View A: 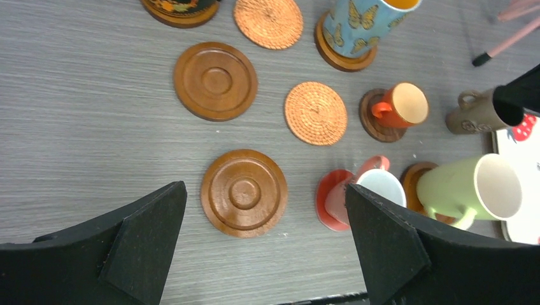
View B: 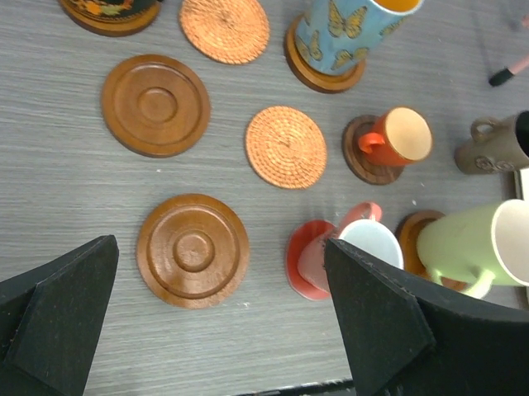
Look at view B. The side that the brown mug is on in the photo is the right.
